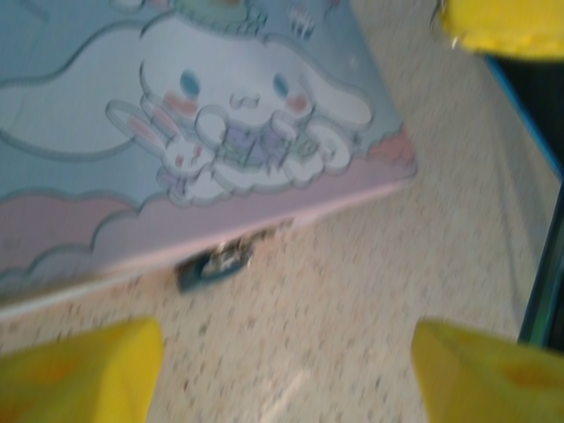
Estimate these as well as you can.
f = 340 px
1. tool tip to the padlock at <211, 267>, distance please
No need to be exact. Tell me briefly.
5 centimetres, roughly.
